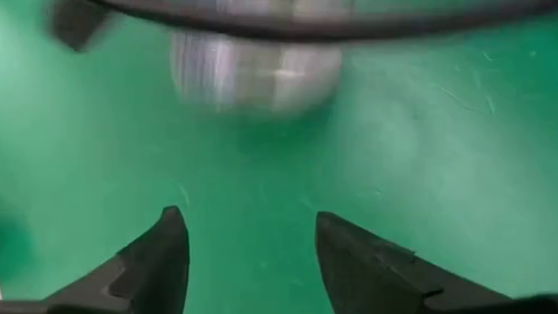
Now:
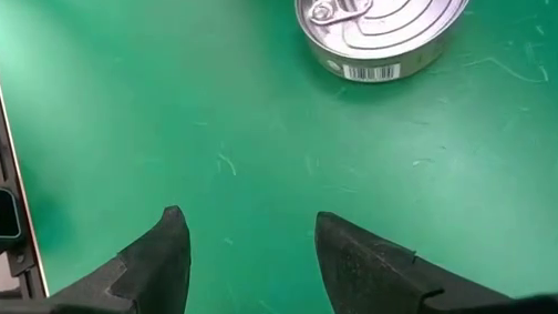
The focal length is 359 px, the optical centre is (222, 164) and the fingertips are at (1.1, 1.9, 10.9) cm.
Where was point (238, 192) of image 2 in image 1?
[194, 222]
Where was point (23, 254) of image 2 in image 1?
out of view
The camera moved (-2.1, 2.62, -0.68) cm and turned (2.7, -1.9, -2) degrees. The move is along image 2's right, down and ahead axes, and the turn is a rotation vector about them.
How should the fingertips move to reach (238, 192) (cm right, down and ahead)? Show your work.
Same point in image 1: (194, 222)
Lens distortion: small
Without the rotation = (194, 222) rotated by (-2.7, 1.9, 2) degrees = (203, 239)
Disparity in y = 239 - 192 = 47 px
Pixels from centre = 239 - 164 = 75 px
Depth = (focal length · move down - pixels from centre · move ahead) / disparity = (359 · 2.62 - 75 · (-0.68)) / 47 = (940.58 - (-51)) / 47 = 991.58 / 47 = 21.1 cm
Right of the camera = (x - centre x) · depth / focal length = (238 - 222) · 21.1 / 359 = 0.9 cm
Down from the camera = (y - centre y) · depth / focal length = (192 - 164) · 21.1 / 359 = 1.6 cm
Offset = (right, down, depth) - fingertips = (0.9, 1.6, 21.1) - (1.1, 1.9, 10.9) = (-0.2, -0.3, 10.2) cm
Between the fingers? no
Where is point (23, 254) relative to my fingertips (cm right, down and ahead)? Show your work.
Same point in image 1: out of view, so can't triangulate
Estimated depth ≈ 27.0 cm
Right of the camera = (x - centre x) · depth / focal length = (23 - 222) · 27.0 / 359 = -15.0 cm
Down from the camera = (y - centre y) · depth / focal length = (254 - 164) · 27.0 / 359 = 6.8 cm
Offset = (right, down, depth) - fingertips = (-15.0, 6.8, 27.0) - (1.1, 1.9, 10.9) = (-16.1, 4.9, 16.1) cm
Between the fingers? no
